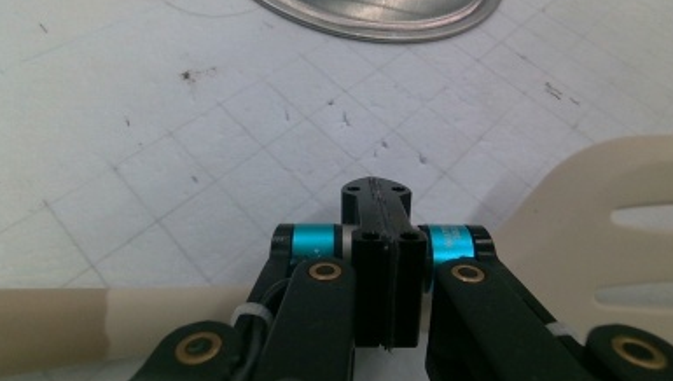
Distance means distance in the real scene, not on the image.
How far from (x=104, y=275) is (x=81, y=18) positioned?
10.6cm

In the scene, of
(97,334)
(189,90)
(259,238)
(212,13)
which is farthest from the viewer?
(212,13)

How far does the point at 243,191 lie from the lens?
0.384ft

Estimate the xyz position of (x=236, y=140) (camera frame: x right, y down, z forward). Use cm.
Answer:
(-3.3, -1.7, 12.6)

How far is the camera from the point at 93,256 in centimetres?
10.1

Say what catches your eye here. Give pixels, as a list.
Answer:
- spatula (577, 221)

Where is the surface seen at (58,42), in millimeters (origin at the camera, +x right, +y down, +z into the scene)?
(-101, -54, 137)

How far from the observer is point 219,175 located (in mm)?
119

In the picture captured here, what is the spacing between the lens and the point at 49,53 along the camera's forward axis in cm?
13.4

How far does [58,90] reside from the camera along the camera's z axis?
12.7 centimetres

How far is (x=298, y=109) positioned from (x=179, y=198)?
0.168 feet

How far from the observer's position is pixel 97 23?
0.144 m

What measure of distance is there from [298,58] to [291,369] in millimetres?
128

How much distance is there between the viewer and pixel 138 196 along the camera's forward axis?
112mm

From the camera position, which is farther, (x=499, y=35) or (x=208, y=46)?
(x=499, y=35)

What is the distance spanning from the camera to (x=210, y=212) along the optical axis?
0.112 metres

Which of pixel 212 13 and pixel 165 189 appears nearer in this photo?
pixel 165 189

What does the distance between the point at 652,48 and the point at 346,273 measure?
21.2cm
